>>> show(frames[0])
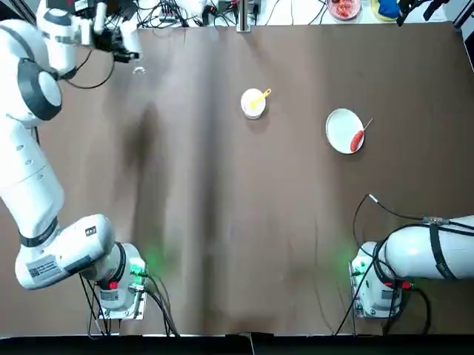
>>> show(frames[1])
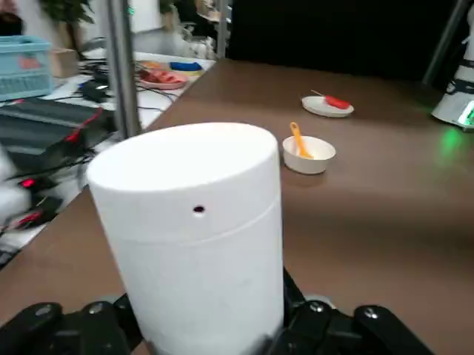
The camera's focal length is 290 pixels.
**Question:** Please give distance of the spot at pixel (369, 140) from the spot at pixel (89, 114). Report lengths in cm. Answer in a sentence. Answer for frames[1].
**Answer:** The straight-line distance between the spot at pixel (369, 140) and the spot at pixel (89, 114) is 75.1 cm.

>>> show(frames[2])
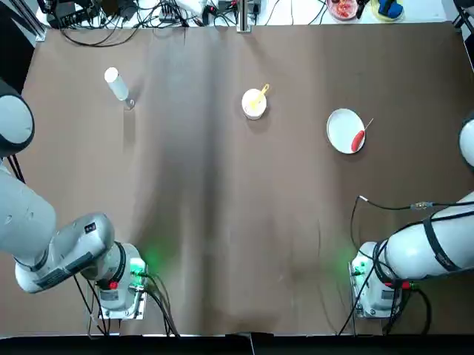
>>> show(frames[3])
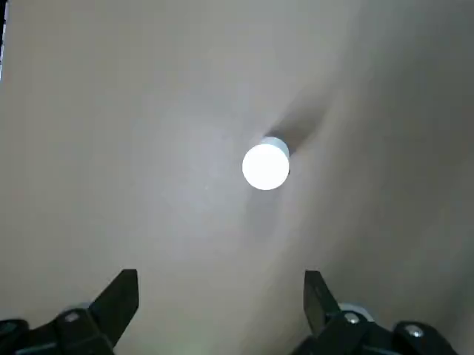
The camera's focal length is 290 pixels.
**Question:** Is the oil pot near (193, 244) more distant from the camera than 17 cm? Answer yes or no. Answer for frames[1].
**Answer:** No

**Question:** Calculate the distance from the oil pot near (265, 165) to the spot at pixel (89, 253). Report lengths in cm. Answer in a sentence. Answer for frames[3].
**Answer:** Measured in 3D, the distance from the oil pot near (265, 165) to the spot at pixel (89, 253) is 51.4 cm.

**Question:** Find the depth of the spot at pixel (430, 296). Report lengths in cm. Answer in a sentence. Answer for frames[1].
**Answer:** The spot at pixel (430, 296) has a depth from the camera of 39.3 cm.

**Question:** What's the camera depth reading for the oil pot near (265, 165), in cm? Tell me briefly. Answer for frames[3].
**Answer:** The depth of the oil pot near (265, 165) is 36.8 cm.

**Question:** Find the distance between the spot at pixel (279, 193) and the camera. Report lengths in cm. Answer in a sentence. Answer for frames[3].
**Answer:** The z-distance from the camera to the spot at pixel (279, 193) is 55.3 cm.

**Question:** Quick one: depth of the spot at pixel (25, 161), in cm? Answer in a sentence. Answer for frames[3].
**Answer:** Looking through the camera, the spot at pixel (25, 161) is about 63.1 cm away.

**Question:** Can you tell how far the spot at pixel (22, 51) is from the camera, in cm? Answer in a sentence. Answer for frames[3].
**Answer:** The camera depth at the spot at pixel (22, 51) is 57.4 cm.

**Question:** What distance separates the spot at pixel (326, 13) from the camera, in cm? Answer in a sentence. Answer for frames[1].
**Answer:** The camera sees the spot at pixel (326, 13) at a depth of 145.5 cm.

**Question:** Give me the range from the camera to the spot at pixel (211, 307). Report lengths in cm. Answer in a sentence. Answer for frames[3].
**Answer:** The estimated depth of the spot at pixel (211, 307) from the camera is 63.6 cm.

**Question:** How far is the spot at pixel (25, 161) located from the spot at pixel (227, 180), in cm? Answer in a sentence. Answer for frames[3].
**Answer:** The real-world distance between the spot at pixel (25, 161) and the spot at pixel (227, 180) is approximately 45.5 cm.

